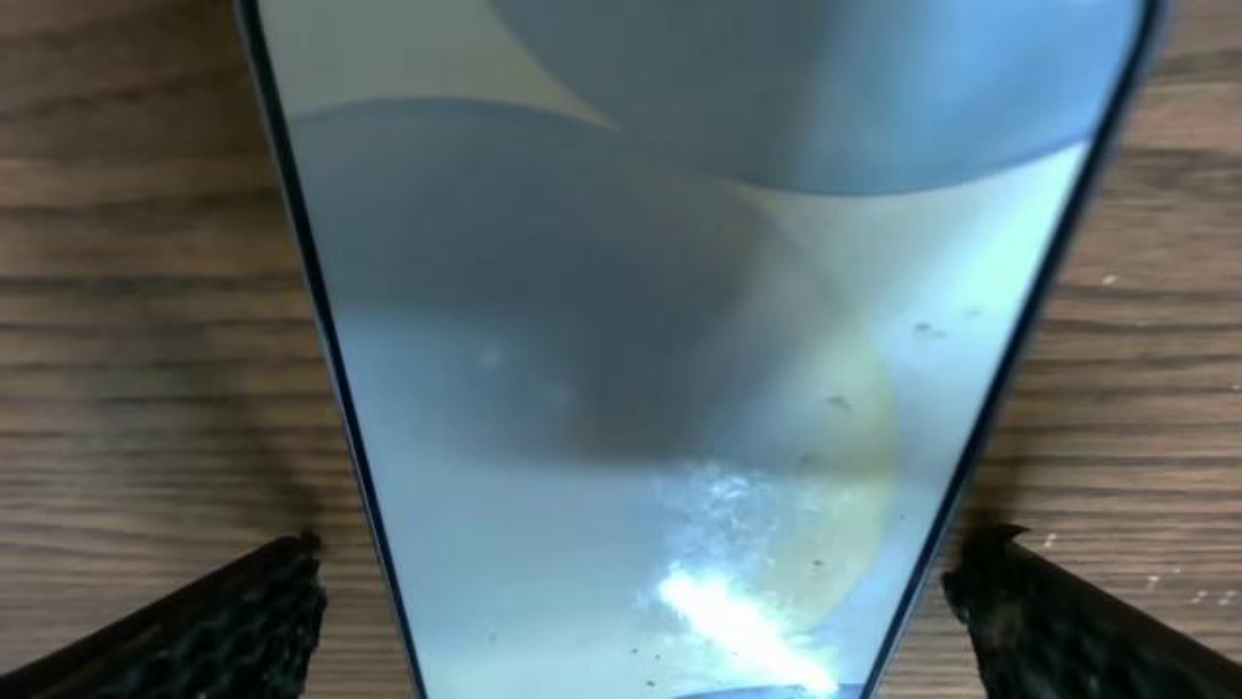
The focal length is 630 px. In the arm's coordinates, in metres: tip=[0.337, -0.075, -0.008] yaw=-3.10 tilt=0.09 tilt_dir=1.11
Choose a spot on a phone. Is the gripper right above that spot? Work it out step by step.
Phone: at (684, 220)
Spot straight below the gripper: (616, 573)
Error right in the image ≈ 0.007 m
Error up in the image ≈ 0.056 m
Image right, in the arm's axes = (cos(yaw), sin(yaw)) = (cos(-3.10), sin(-3.10)) = (-0.999, -0.042)
Image up, in the arm's axes = (-sin(yaw), cos(yaw)) = (0.042, -0.999)
Move = error right × image right + error up × image up = 0.007 × (-0.999, -0.042) + 0.056 × (0.042, -0.999) = (-0.005, -0.056) m
Goal = tip + move = (0.337, -0.075) + (-0.005, -0.056) = (0.332, -0.131) m
Length of the move = √((-0.005)² + (-0.056)²) = 0.056 m
Lined up (within 0.02 m)? 0.056 ≥ 0.02, so no
